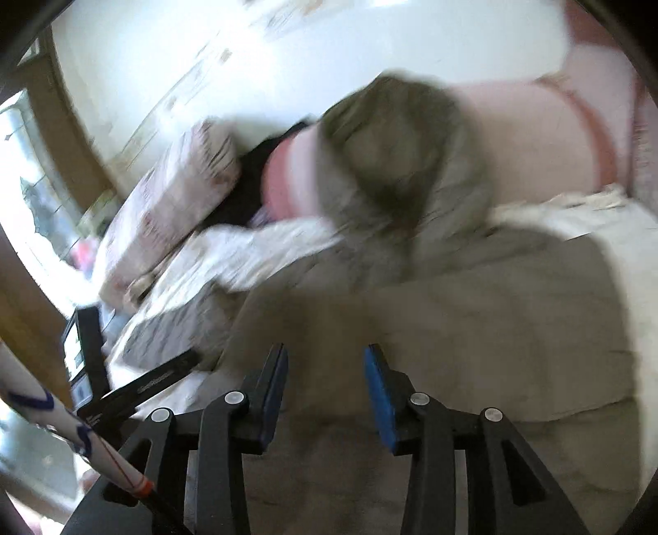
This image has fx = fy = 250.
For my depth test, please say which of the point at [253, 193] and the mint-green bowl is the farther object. No mint-green bowl visible.
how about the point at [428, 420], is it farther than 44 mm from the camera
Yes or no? Yes.
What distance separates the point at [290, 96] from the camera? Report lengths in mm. 569 mm.
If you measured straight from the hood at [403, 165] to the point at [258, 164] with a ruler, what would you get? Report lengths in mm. 392 mm.
